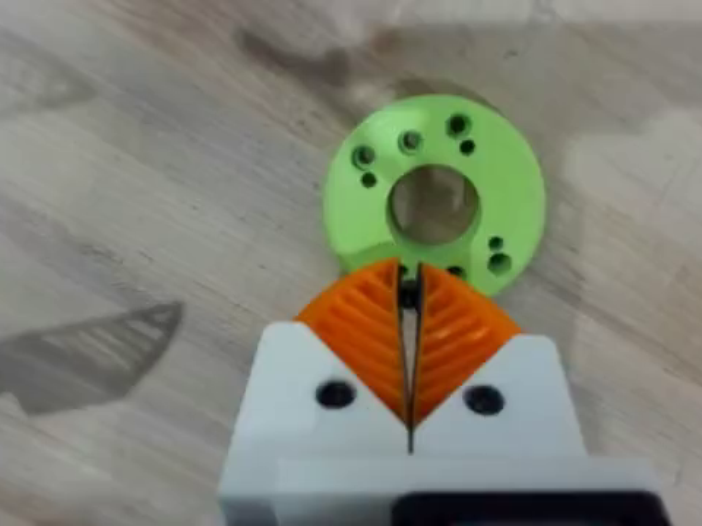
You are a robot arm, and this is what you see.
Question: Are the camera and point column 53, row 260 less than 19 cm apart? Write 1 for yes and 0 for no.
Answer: 0

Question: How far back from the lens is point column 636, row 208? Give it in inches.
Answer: 8.7 in.

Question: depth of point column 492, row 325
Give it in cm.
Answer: 16.5 cm.

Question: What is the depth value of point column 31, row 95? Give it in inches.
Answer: 9.0 in.

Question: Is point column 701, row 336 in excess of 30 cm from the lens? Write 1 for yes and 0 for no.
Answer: 0

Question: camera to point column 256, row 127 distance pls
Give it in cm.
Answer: 22.4 cm.

